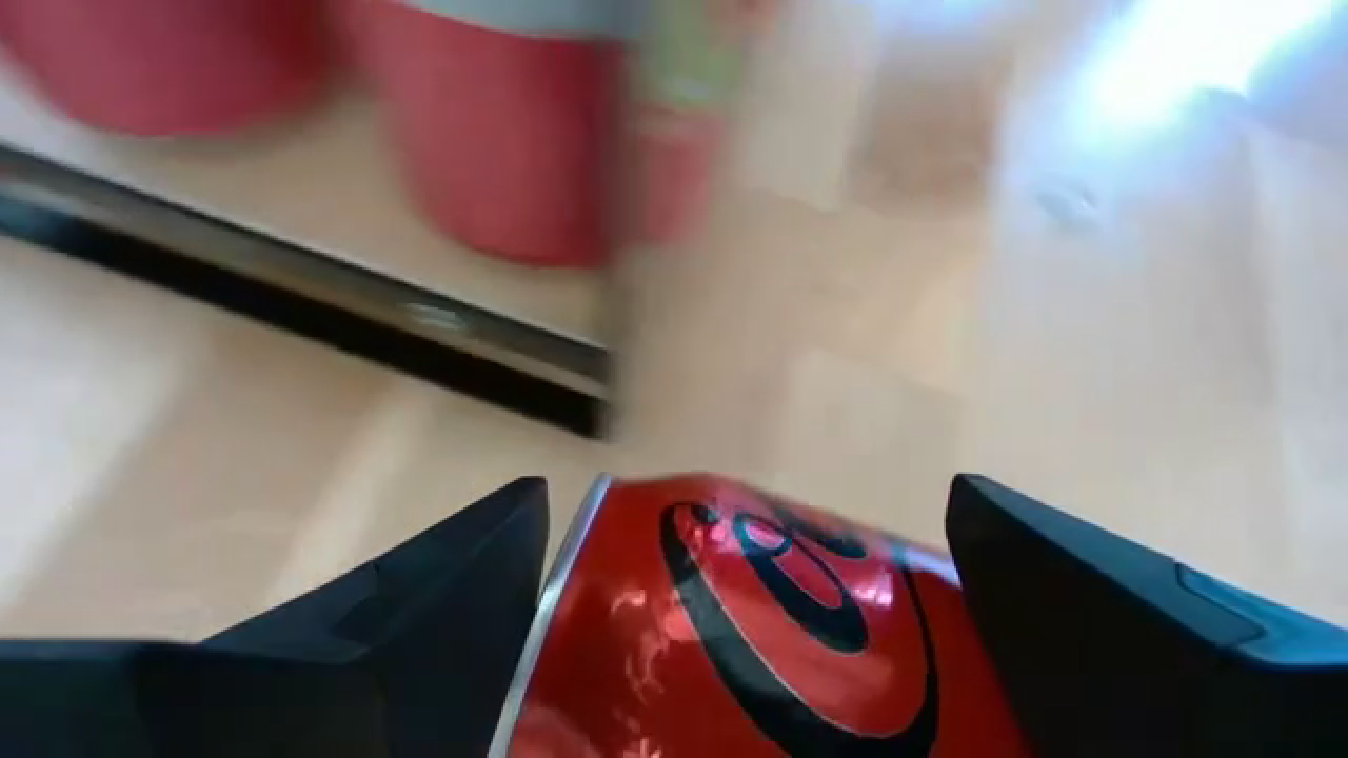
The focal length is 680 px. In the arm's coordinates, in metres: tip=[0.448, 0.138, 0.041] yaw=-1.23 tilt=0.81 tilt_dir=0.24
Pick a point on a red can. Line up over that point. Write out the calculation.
Red can: pixel (755, 630)
Where the gripper would land: (705, 565)
Offset right in the image ≈ -0.001 m
Offset up in the image ≈ -0.020 m
Image right, in the arm's axes = (cos(yaw), sin(yaw)) = (cos(-1.23), sin(-1.23)) = (0.334, -0.942)
Image up, in the arm's axes = (-sin(yaw), cos(yaw)) = (0.942, 0.334)
Move = offset right × image right + offset up × image up = -0.001 × (0.334, -0.942) + (-0.020) × (0.942, 0.334) = (-0.019, -0.006) m
New position = tip + move = (0.448, 0.138) + (-0.019, -0.006) = (0.429, 0.132) m
Length of the move = √((-0.019)² + (-0.006)²) = 0.01992 m
Already lined up (within 0.02 m)? 0.01992 < 0.02, so yes
